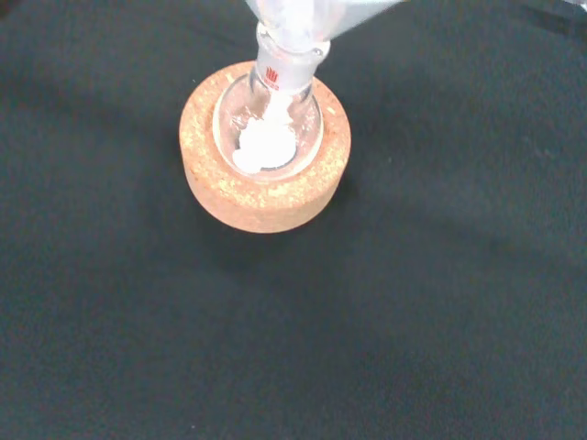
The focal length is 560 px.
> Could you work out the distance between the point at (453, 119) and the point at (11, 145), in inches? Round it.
9 in
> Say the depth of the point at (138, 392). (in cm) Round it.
24 cm
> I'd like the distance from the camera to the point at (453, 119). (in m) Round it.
0.31 m
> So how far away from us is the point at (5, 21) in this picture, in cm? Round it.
30 cm
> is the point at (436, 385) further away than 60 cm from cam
no
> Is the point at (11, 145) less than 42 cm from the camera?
yes
